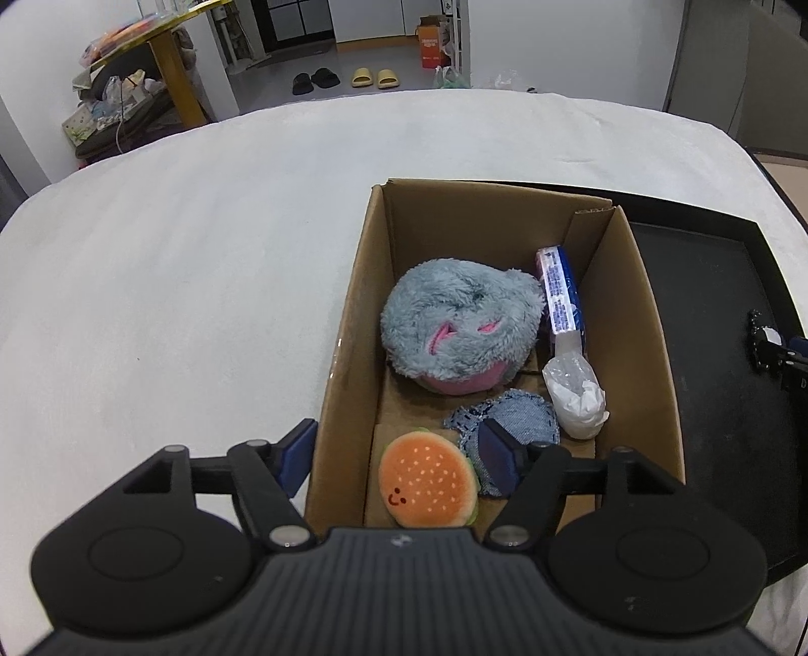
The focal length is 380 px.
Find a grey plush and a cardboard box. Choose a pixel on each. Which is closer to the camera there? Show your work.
Grey plush: pixel (467, 294), depth ≈ 20.5 cm
Cardboard box: pixel (416, 222), depth ≈ 23.6 cm
Depths: 20.5 < 23.6
Closer: grey plush
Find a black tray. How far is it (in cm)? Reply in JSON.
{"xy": [711, 267], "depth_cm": 27.9}
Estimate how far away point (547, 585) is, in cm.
4.5
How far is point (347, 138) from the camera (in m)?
0.464
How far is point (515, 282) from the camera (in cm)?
20.8
